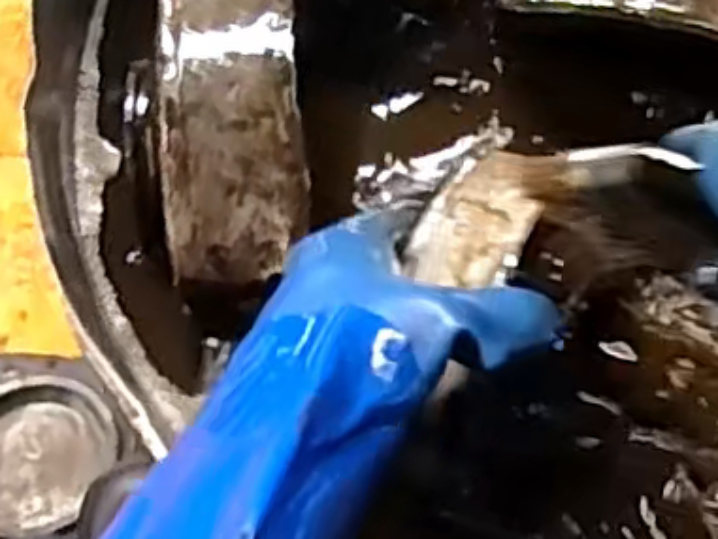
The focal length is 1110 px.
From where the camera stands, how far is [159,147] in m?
0.511

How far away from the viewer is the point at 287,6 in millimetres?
535

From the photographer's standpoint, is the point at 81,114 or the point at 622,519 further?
the point at 81,114

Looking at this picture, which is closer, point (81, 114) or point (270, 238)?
point (270, 238)

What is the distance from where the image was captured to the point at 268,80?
51.2 centimetres

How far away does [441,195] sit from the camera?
51.2 centimetres

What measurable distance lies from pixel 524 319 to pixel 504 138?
144 millimetres

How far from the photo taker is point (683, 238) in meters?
0.414

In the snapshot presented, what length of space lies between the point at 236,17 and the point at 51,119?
103mm

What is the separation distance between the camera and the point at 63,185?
1.822 feet

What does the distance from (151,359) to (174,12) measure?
163mm

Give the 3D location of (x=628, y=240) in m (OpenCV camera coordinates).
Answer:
(0.107, -0.011, 0.434)

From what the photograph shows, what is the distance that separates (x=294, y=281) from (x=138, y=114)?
139 millimetres

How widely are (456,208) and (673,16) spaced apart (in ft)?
0.452

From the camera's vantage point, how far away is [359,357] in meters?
0.394

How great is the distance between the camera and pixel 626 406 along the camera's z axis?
1.703 ft

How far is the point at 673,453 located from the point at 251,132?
245 millimetres

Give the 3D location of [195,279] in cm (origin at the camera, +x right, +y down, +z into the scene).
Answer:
(-7.1, 0.4, 51.1)

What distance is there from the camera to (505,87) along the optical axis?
0.568 meters

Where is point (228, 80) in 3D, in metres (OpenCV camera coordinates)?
(-0.059, -0.087, 0.515)
